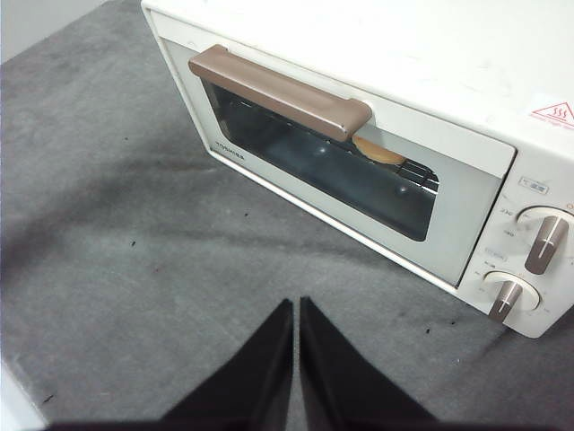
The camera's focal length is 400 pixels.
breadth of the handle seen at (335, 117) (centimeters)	2.4
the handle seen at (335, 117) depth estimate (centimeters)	22.8
